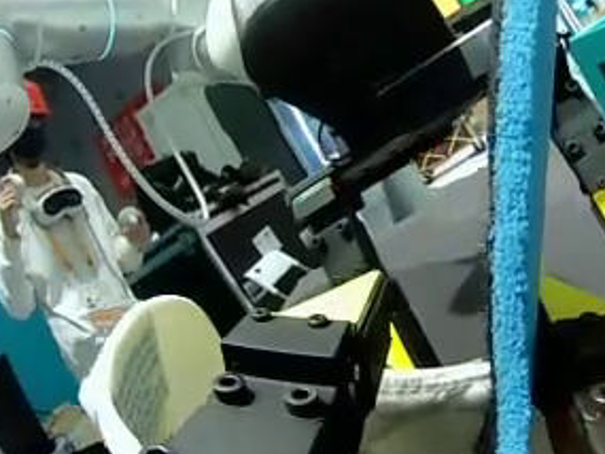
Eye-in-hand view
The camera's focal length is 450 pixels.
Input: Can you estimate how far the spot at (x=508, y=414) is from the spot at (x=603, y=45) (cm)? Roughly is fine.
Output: The distance is about 49 cm.
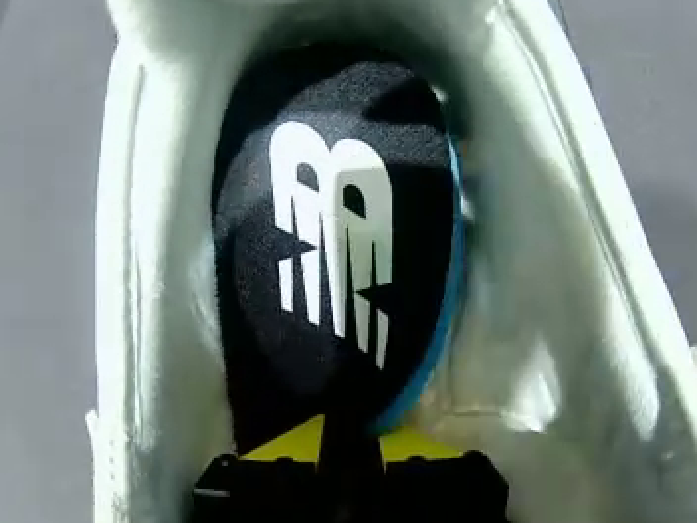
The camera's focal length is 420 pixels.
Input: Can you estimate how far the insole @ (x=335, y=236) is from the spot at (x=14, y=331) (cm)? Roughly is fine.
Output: The distance is about 18 cm.
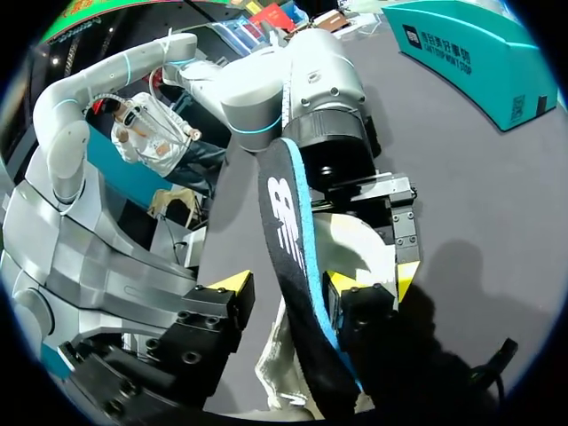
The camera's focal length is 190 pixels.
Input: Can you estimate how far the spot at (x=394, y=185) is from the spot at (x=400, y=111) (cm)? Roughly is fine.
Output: The distance is about 20 cm.
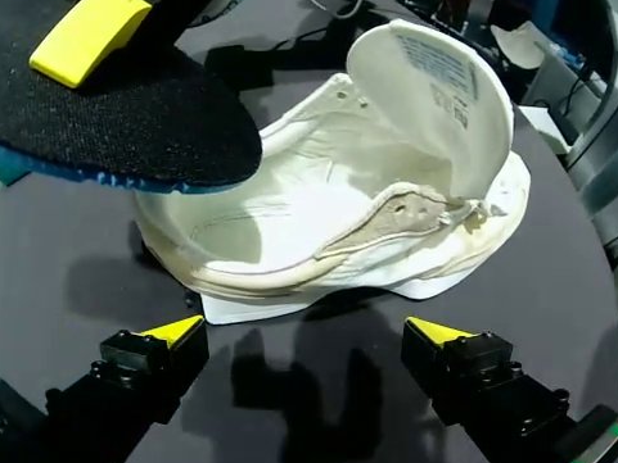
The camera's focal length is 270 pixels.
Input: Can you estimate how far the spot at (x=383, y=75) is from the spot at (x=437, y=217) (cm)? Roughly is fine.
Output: The distance is about 7 cm.
